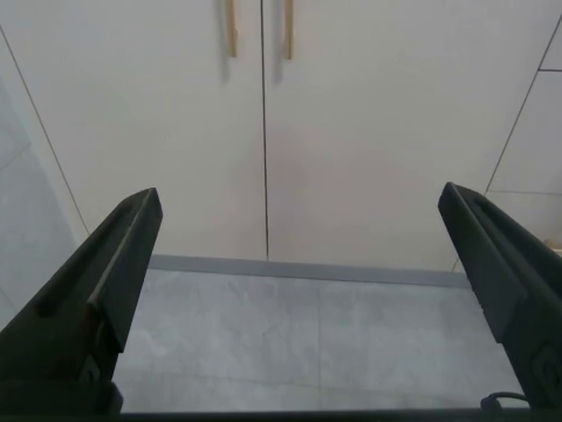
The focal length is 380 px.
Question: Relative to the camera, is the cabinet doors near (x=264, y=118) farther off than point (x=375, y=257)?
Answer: no

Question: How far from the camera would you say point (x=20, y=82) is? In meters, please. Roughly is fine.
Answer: 0.62

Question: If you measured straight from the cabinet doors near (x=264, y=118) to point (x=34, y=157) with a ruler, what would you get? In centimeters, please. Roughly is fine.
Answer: 45

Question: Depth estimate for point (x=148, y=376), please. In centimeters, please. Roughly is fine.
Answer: 79

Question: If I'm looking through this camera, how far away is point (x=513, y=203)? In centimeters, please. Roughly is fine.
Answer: 75

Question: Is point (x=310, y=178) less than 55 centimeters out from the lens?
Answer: no

